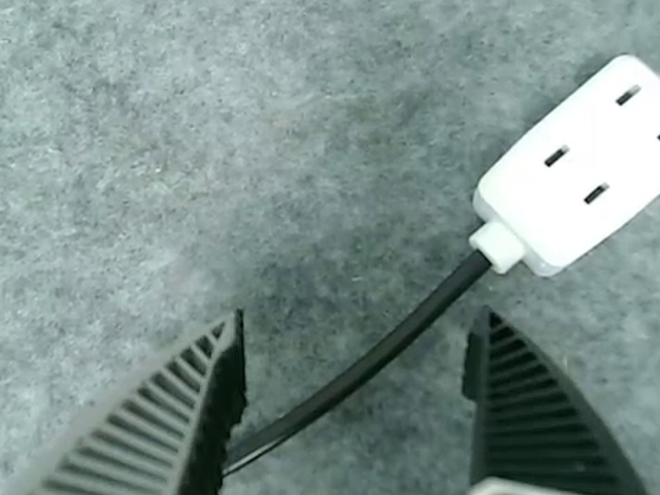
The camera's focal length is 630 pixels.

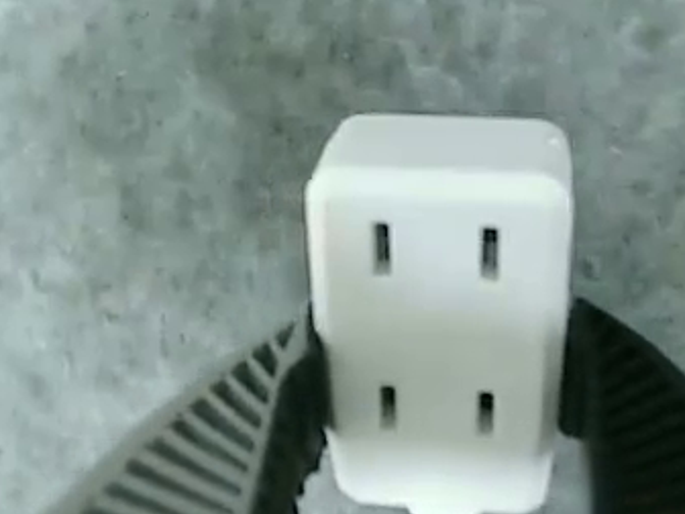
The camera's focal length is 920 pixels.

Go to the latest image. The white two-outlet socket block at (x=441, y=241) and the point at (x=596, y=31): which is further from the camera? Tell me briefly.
The farther one is the point at (x=596, y=31).
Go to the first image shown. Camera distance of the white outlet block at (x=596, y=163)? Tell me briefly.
The depth is 5.7 inches.
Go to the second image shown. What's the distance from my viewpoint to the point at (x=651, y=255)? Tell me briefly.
About 5.4 inches.
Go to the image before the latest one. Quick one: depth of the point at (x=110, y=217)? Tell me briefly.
7.1 inches, roughly.
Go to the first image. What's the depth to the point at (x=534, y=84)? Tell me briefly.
Roughly 6.8 inches from the viewpoint.
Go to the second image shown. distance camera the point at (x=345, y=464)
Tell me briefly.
It's about 5.0 inches away.
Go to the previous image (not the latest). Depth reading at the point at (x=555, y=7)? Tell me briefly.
7.0 inches.
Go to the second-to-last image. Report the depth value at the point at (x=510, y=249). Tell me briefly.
Its depth is about 5.9 inches.
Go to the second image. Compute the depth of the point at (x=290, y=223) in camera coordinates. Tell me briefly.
It's 6.2 inches away.
